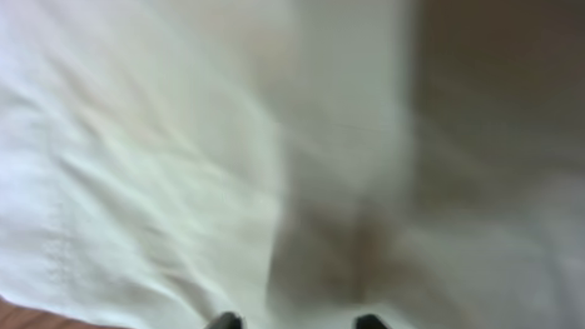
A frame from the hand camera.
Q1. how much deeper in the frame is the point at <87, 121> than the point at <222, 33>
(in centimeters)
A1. 2.1 centimetres behind.

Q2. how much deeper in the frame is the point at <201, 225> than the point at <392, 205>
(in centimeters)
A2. 2.4 centimetres behind.

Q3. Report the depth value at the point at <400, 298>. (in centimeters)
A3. It's roughly 10.0 centimetres from the lens.

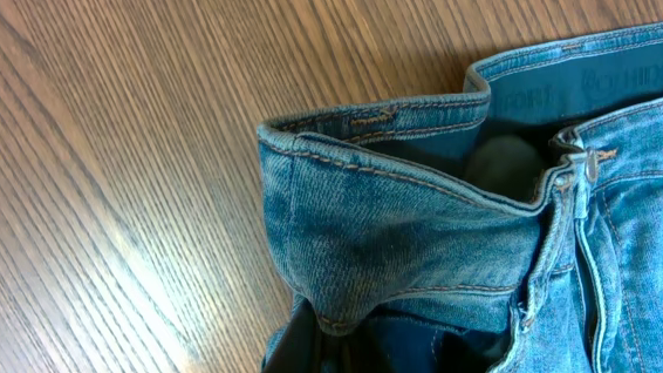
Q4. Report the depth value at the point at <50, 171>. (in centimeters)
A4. It's roughly 20.9 centimetres from the lens.

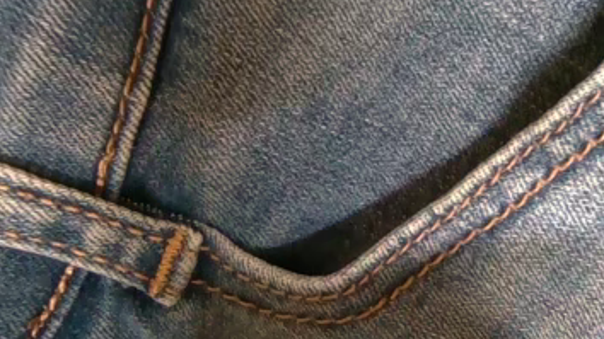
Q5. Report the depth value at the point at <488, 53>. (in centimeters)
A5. It's roughly 7.9 centimetres from the lens.

